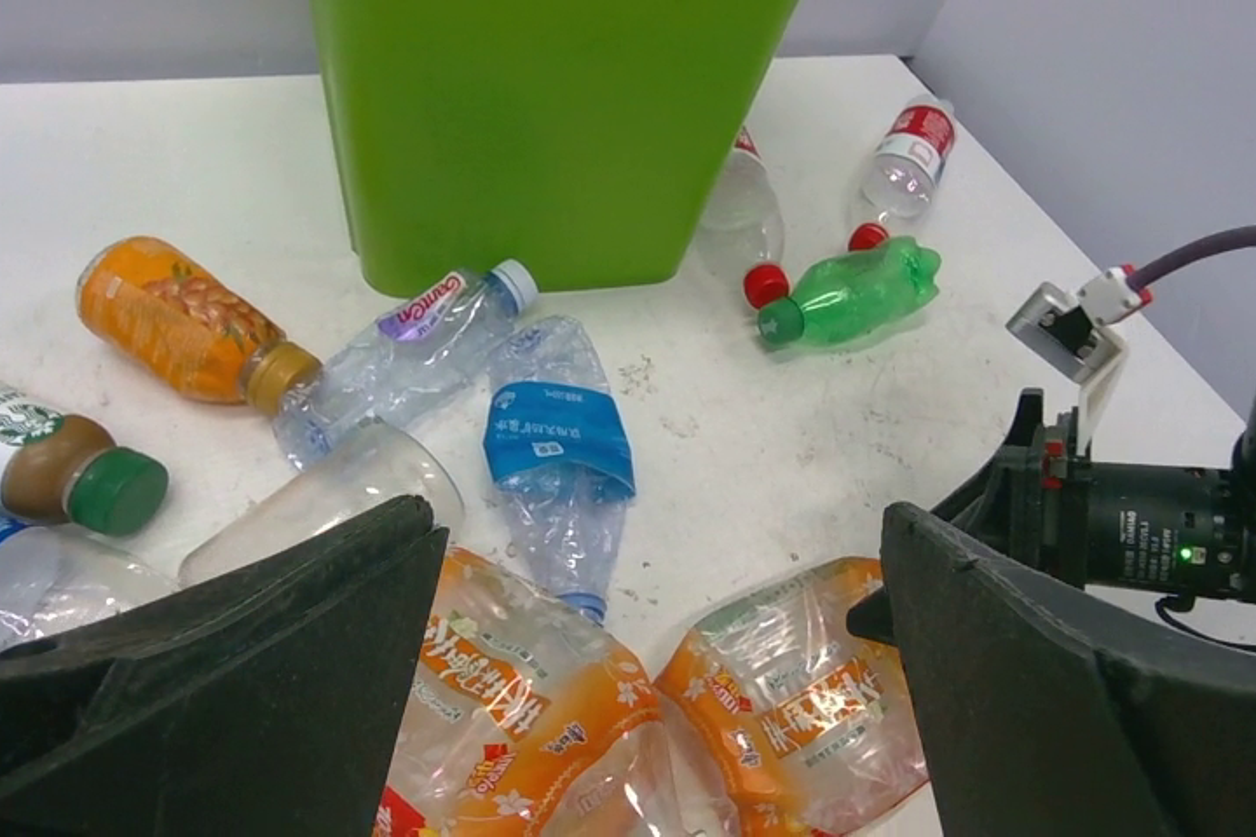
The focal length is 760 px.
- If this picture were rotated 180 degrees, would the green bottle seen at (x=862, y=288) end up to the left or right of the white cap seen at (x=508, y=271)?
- Left.
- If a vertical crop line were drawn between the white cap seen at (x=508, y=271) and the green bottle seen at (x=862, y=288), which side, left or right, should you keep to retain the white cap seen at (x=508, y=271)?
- Left.
